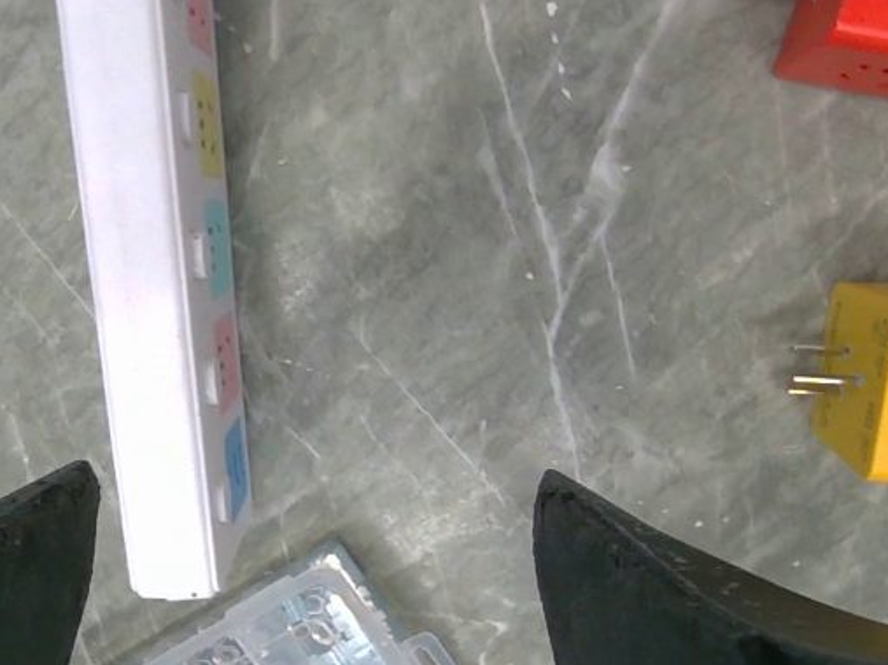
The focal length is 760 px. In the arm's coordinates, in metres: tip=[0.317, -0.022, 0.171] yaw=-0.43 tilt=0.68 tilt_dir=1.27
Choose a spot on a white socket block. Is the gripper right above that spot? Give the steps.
White socket block: at (133, 11)
Spot straight below the gripper: (375, 353)
Offset right in the image ≈ -0.063 m
Offset up in the image ≈ 0.109 m
Image right, in the arm's axes = (cos(yaw), sin(yaw)) = (cos(-0.43), sin(-0.43)) = (0.909, -0.417)
Image up, in the arm's axes = (-sin(yaw), cos(yaw)) = (0.417, 0.909)
Move = offset right · image right + offset up · image up = -0.063 · (0.909, -0.417) + 0.109 · (0.417, 0.909) = (-0.012, 0.125) m
Target = tip + move = (0.317, -0.022) + (-0.012, 0.125) = (0.305, 0.103) m
Length of the move = √((-0.012)² + 0.125²) = 0.126 m
Lined up (within 0.02 m)? 0.126 ≥ 0.02, so no
